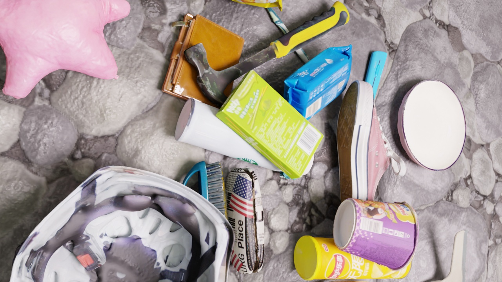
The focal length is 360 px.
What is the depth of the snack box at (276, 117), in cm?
53.6
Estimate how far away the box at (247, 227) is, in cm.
56.3
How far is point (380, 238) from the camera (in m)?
0.530
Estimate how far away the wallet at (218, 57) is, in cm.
55.8
